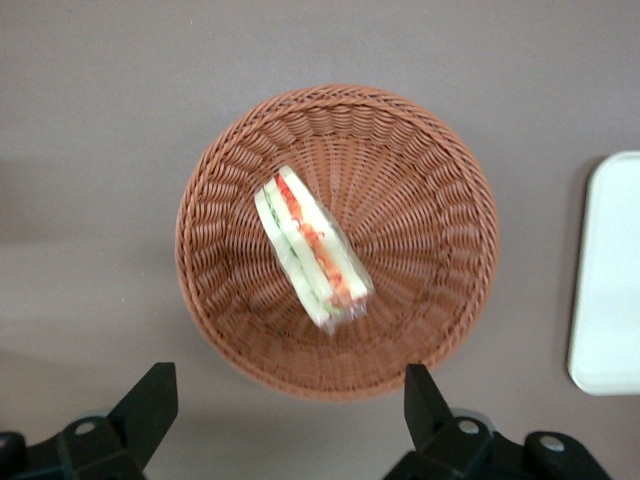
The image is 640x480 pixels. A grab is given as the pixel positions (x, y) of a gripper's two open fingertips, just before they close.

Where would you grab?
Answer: [[283, 293], [359, 245]]

